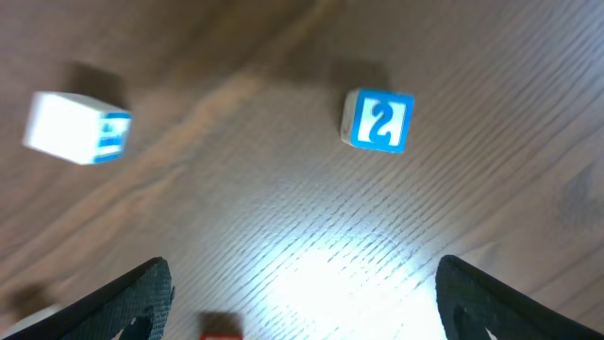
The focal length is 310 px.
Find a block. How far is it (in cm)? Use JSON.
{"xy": [78, 127], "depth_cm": 15.4}
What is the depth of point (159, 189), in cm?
19.2
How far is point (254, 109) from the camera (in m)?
0.185
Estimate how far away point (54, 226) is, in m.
0.194
